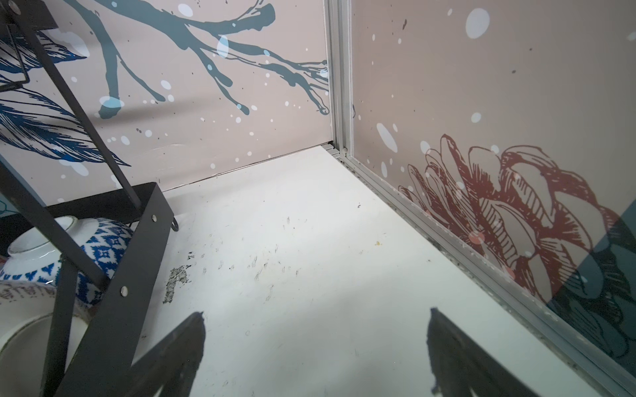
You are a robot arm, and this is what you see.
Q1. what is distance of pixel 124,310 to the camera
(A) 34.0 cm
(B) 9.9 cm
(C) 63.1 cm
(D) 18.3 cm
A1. D

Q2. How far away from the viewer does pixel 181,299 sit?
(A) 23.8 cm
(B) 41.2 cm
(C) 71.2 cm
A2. A

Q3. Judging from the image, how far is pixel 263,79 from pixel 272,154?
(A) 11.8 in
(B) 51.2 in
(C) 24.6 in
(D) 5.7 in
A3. D

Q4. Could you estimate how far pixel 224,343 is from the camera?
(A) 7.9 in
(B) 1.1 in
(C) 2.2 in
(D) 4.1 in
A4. A

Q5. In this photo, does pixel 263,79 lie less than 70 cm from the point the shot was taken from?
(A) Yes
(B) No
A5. A

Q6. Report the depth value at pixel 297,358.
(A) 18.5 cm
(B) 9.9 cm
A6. A

